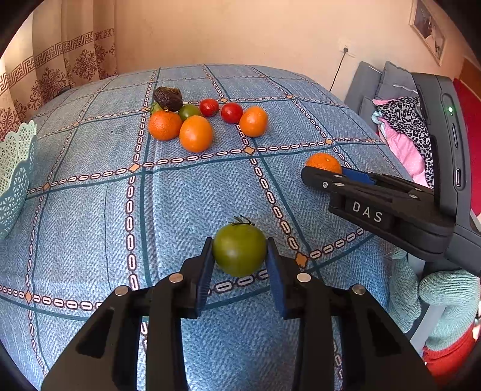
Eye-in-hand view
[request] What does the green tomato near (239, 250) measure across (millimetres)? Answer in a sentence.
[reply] The span of the green tomato near (239, 250) from edge to edge is 34 mm.
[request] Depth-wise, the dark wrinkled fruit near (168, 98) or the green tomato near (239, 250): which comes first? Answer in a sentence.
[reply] Weighing the dark wrinkled fruit near (168, 98) against the green tomato near (239, 250) for camera distance, the nearer is the green tomato.
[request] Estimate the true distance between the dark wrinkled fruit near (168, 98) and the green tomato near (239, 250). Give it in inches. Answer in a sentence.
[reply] The direct distance between the dark wrinkled fruit near (168, 98) and the green tomato near (239, 250) works out to 7.1 in.
